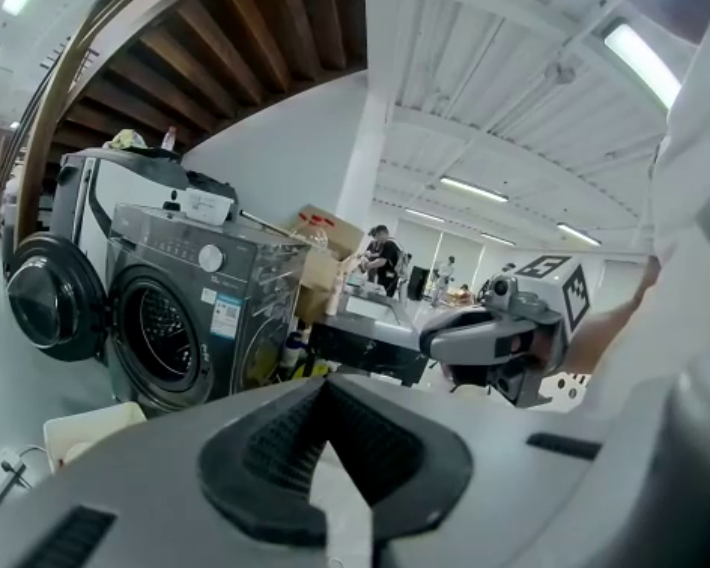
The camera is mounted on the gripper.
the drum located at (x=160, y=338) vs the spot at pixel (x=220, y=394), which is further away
drum located at (x=160, y=338)
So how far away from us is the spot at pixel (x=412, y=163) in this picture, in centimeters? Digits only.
377.1
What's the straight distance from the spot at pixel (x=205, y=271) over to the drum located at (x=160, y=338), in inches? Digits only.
23.1
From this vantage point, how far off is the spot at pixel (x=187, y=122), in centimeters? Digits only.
141.6
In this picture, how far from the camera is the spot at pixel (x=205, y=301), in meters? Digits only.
0.491
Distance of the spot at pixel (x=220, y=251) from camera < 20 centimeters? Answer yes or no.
no
